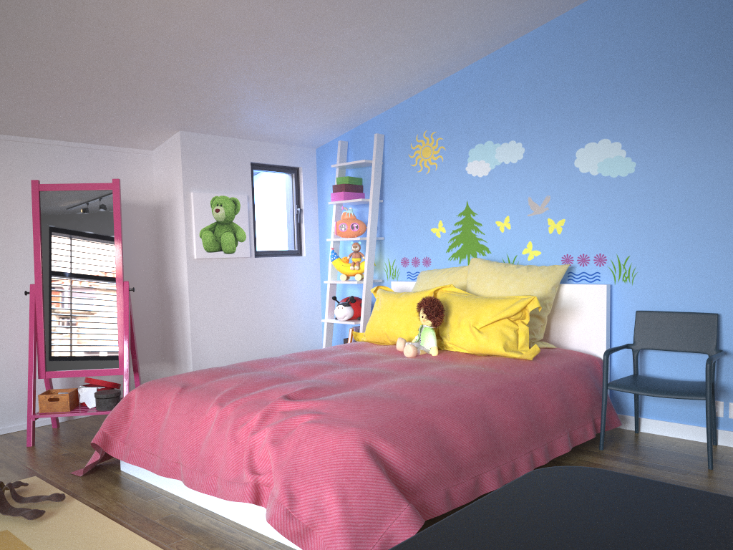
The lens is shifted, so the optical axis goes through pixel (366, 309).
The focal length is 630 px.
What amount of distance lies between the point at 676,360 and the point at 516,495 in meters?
3.01

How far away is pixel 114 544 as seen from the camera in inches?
89.2

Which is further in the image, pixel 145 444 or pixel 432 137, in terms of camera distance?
pixel 432 137

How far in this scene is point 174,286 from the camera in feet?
14.3

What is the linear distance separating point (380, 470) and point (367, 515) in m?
0.16

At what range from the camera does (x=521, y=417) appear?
272 cm

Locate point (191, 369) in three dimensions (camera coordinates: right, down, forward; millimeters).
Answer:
(-1187, 402, 4298)

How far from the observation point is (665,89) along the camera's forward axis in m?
3.25

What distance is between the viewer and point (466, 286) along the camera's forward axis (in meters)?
3.85

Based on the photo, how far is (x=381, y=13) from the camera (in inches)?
126

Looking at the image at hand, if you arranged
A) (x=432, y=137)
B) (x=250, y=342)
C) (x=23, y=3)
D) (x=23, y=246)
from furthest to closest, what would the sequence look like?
(x=250, y=342) → (x=432, y=137) → (x=23, y=246) → (x=23, y=3)

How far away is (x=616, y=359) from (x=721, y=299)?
24.5 inches

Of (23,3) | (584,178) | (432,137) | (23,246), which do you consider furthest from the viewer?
(432,137)

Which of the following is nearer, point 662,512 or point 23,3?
point 662,512

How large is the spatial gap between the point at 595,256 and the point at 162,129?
2.79 metres

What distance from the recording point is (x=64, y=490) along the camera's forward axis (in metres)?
2.82

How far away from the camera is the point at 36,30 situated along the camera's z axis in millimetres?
2766

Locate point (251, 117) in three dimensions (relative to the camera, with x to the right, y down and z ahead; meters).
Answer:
(-0.75, -1.26, 4.15)

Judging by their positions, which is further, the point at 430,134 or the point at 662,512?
the point at 430,134

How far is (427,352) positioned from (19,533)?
2.00 m

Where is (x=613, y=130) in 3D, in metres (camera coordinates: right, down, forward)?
(1.34, -0.97, 3.44)

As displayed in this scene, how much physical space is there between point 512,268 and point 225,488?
2108 mm

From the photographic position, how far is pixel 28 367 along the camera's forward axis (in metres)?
3.57
